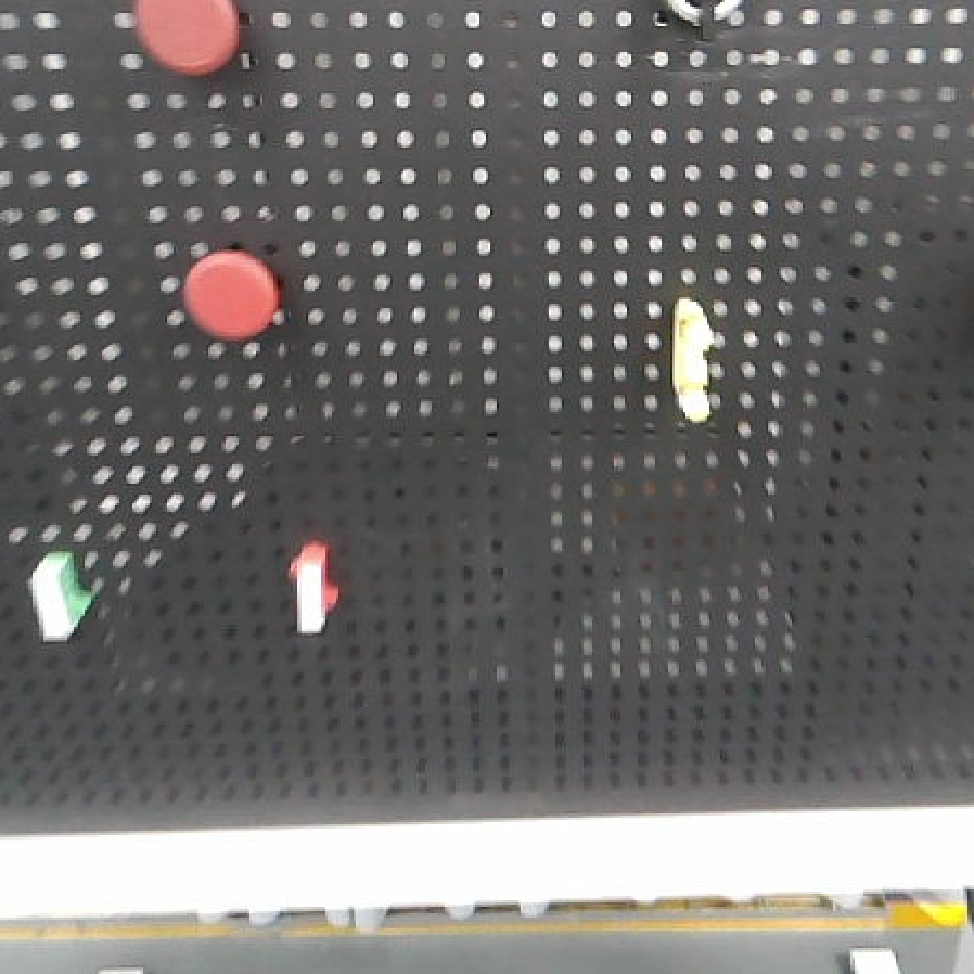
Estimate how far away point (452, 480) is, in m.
0.55
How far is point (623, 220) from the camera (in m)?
0.49
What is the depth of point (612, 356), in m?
0.52
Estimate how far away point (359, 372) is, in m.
0.52
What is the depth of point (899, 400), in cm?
53.8
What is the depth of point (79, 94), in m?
0.46
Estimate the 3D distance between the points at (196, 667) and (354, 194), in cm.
27.9
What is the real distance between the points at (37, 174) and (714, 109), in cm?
30.0
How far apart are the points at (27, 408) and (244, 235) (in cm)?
14.3
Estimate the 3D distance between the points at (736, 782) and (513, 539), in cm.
21.4
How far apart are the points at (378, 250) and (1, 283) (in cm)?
17.2
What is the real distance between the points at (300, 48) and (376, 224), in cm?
7.8
